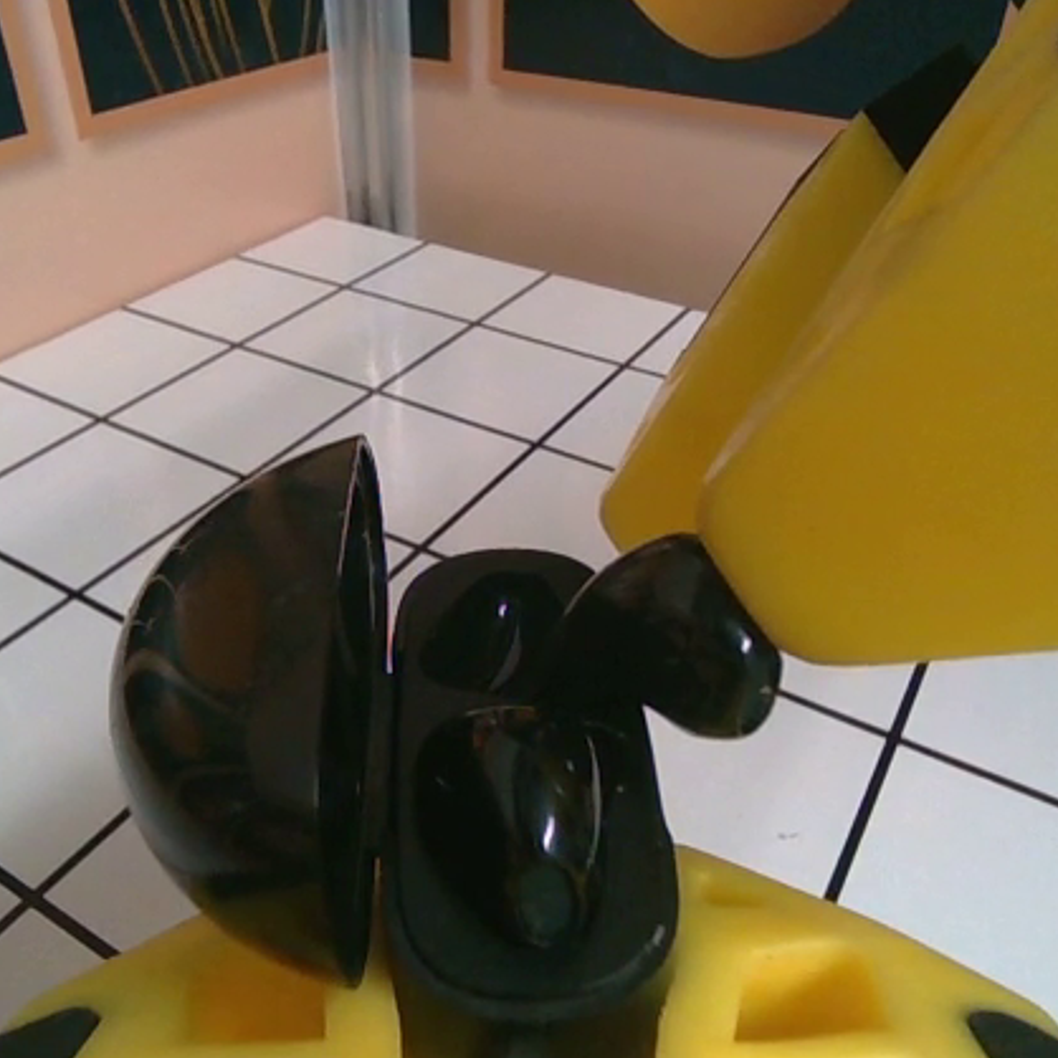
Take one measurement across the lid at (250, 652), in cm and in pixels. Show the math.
True size ≈ 3.4 cm
Edges: (250, 479), (250, 940)
Size in the image = 940 − 479 = 461 px
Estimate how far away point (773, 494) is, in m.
0.07
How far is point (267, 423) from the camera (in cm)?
51.0
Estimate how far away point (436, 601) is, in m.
0.09
